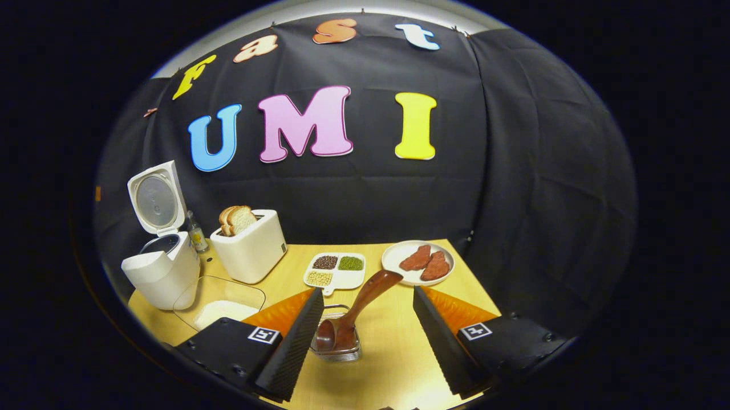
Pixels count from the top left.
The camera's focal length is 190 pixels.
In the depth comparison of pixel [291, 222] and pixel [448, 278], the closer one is pixel [448, 278].
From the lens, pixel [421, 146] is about 62.5 centimetres away.
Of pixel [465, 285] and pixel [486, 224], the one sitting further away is pixel [486, 224].
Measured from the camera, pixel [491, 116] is 57.5 centimetres away.
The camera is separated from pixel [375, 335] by 26.3 centimetres.
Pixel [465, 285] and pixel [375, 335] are 25.4 centimetres apart.
